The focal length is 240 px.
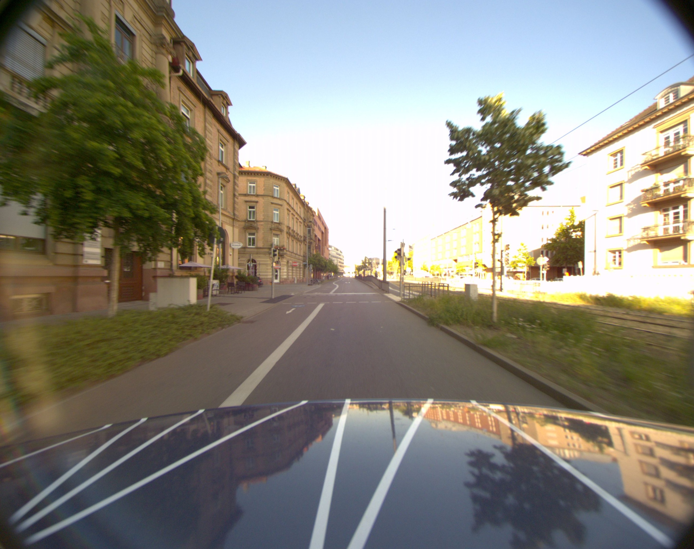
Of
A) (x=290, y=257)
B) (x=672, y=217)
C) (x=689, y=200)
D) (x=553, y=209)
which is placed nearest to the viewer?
(x=689, y=200)

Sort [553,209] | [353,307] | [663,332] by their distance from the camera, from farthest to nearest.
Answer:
[553,209] → [353,307] → [663,332]

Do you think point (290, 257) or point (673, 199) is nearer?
point (673, 199)

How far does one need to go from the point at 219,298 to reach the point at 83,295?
20.2ft

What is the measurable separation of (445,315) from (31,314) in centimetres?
1337

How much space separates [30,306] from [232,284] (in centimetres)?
962

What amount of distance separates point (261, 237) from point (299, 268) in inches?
506

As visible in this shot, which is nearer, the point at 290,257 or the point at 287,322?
the point at 287,322

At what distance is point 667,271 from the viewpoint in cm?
1968

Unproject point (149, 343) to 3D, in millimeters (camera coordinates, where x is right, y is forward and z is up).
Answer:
(-4217, 5164, -1393)

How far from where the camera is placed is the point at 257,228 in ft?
112

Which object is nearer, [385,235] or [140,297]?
[140,297]

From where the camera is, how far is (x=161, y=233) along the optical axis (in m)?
6.87

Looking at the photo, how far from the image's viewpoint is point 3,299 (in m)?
7.15

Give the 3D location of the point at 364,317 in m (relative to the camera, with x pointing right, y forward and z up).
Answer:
(0.61, 9.28, -1.54)

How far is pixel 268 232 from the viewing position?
34674 millimetres

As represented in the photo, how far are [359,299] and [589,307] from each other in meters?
12.2

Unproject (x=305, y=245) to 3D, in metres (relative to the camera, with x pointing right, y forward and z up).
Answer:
(-9.17, 52.43, 6.81)

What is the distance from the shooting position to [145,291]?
40.8 ft

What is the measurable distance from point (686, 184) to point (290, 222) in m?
41.2

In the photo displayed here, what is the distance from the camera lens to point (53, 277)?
27.3ft

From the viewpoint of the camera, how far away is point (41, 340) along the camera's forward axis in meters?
4.16

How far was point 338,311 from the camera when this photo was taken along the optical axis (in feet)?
35.5
